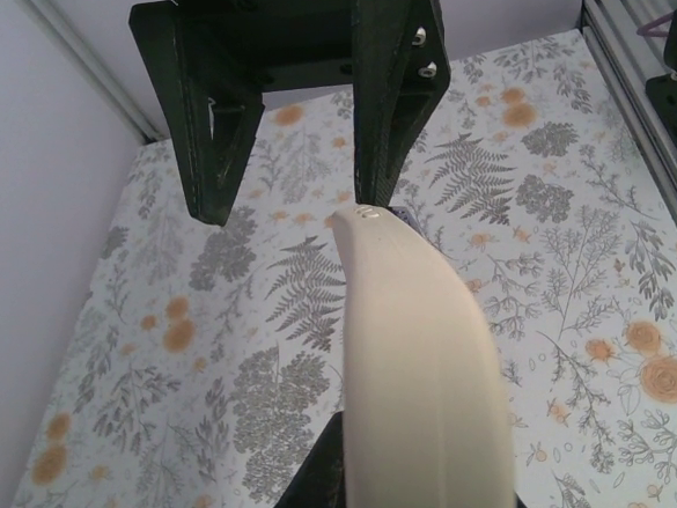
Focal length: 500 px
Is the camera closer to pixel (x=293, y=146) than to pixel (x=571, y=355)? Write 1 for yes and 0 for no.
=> 0
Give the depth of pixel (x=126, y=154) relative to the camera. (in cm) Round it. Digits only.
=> 84
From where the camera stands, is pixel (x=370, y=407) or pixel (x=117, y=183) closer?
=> pixel (x=370, y=407)
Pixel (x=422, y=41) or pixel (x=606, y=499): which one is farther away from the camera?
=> pixel (x=606, y=499)
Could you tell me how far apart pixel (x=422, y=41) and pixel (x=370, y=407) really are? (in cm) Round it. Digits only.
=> 15
